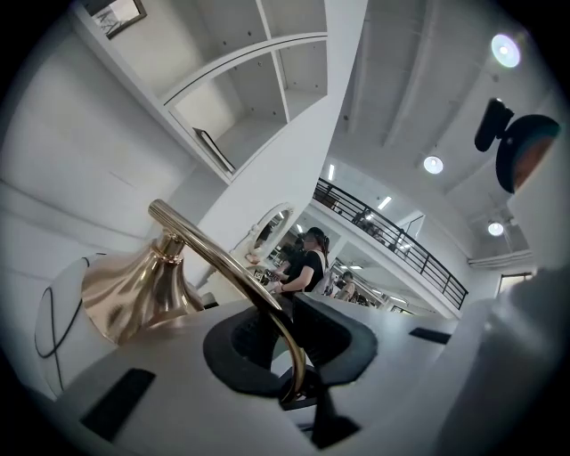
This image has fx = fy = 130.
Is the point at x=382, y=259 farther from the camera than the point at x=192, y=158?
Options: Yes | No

Yes

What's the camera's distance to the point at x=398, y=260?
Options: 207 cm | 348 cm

348 cm

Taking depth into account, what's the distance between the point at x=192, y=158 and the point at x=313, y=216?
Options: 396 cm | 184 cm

396 cm

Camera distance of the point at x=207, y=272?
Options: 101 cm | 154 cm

101 cm

